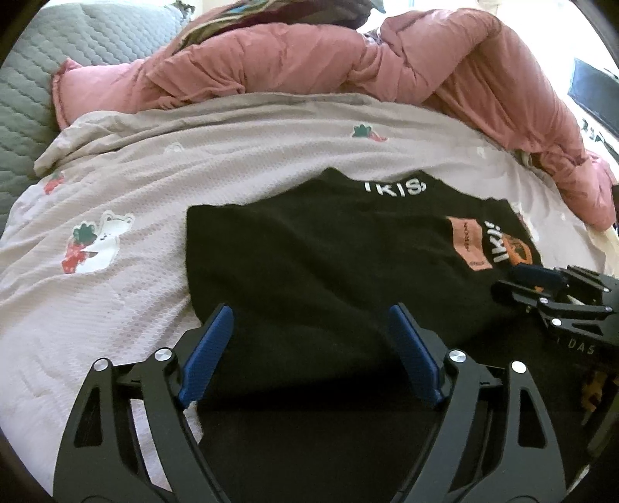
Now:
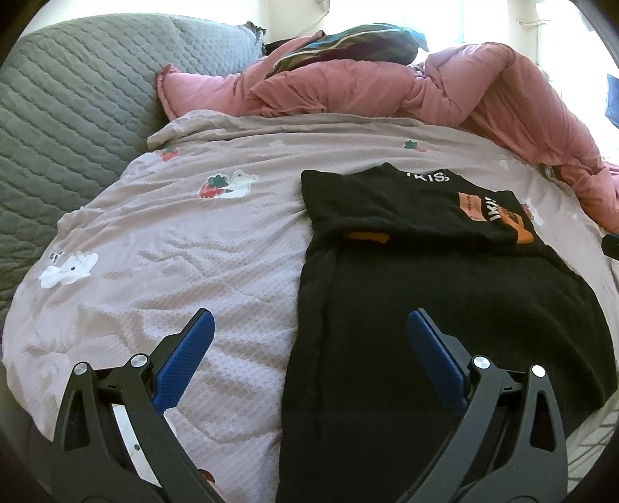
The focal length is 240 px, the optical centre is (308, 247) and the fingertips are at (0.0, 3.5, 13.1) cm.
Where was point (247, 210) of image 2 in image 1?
[108, 301]
